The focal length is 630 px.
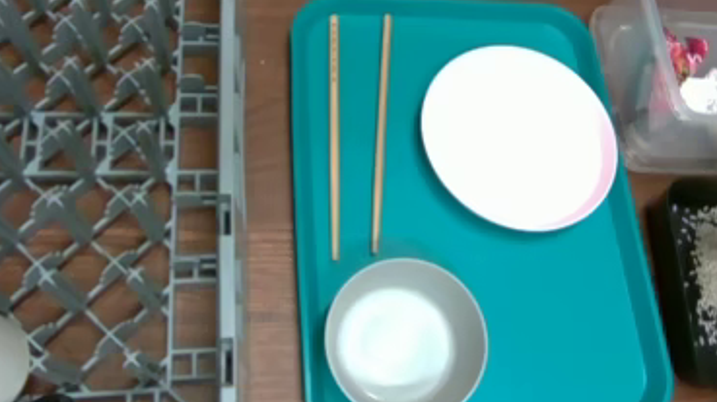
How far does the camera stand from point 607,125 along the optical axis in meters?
0.583

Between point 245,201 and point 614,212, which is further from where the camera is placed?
point 614,212

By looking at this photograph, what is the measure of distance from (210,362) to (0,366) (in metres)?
0.134

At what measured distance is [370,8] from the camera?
1.990 ft

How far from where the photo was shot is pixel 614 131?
0.593 metres

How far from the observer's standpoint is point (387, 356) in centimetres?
49.1

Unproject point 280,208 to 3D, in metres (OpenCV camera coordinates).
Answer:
(-0.064, 0.007, 0.531)

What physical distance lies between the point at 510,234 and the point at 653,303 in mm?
135

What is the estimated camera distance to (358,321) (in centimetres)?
49.5

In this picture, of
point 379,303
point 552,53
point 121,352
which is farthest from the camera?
point 552,53

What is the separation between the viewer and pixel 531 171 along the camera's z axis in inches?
22.40

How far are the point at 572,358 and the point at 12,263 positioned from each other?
44.3cm

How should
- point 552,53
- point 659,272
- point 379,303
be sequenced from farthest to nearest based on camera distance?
1. point 552,53
2. point 659,272
3. point 379,303

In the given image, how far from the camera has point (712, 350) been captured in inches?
20.95

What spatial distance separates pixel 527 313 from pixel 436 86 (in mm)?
216

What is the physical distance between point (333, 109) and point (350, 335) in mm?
200

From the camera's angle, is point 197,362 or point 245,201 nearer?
point 197,362

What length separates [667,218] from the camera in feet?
1.779

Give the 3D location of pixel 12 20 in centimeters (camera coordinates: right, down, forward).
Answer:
(-26.1, -13.7, 48.8)

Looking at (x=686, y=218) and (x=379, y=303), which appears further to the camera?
(x=686, y=218)

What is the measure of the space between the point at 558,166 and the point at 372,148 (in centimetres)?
17.4

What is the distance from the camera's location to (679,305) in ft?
1.710

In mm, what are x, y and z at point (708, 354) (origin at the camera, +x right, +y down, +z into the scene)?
(304, 133, 531)
